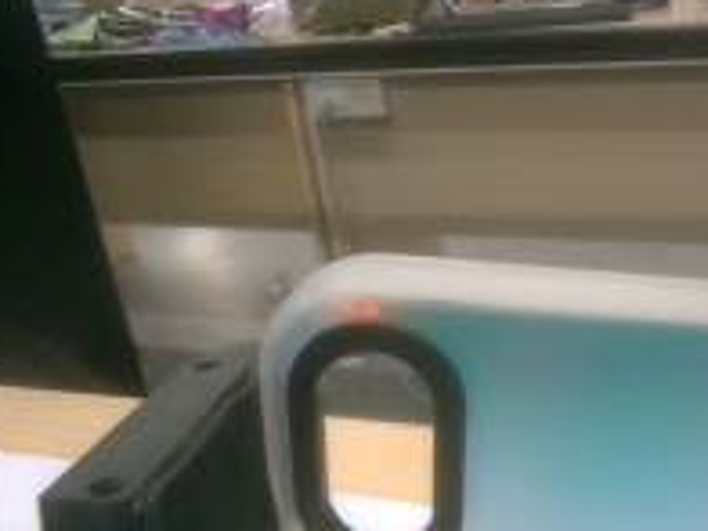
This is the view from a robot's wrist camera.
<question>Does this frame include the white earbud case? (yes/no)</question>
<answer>No</answer>
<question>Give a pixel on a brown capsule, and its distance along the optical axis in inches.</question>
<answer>I don't see any brown capsule in this image.</answer>
<question>How much greater is the camera distance to the spot at pixel (355, 446) than to the translucent phone case at (612, 529)? Reply in plain English.</question>
<answer>Along the optical axis, the spot at pixel (355, 446) is offset behind the translucent phone case at (612, 529) by 16.7 in.</answer>
<question>Does the spot at pixel (496, 424) sit beyond the 1 in mark from the camera? (yes/no)</question>
<answer>Yes</answer>
